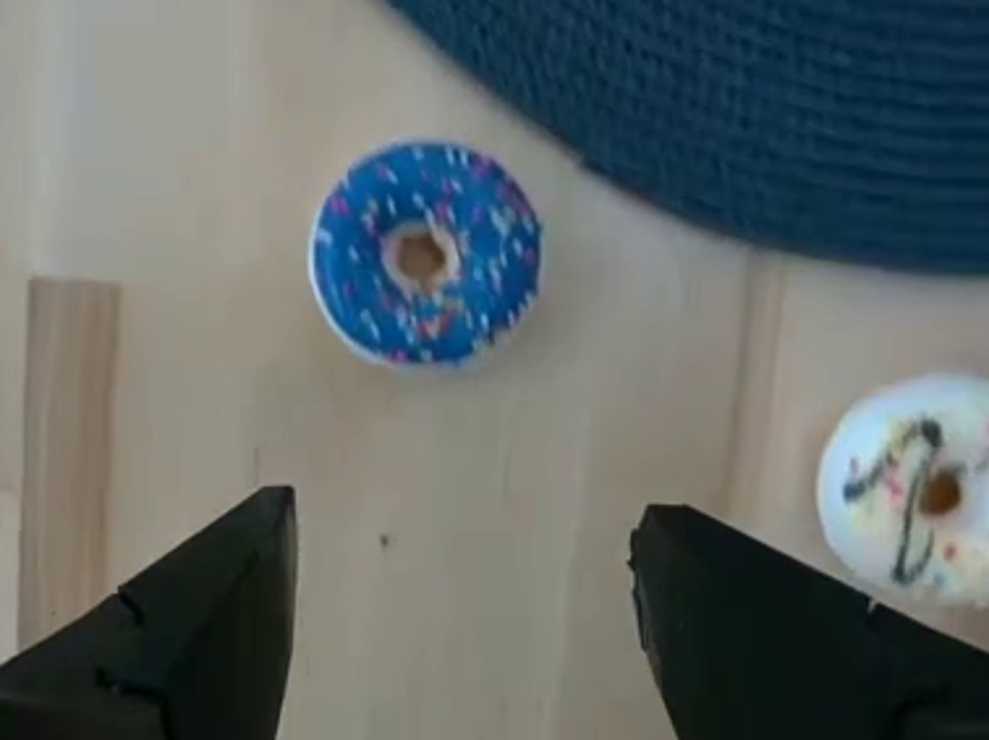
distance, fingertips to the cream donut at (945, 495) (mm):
122
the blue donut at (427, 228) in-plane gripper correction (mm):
left: 4 / up: 26
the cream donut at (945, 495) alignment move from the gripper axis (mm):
right: 103 / down: 26
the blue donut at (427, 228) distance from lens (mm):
172
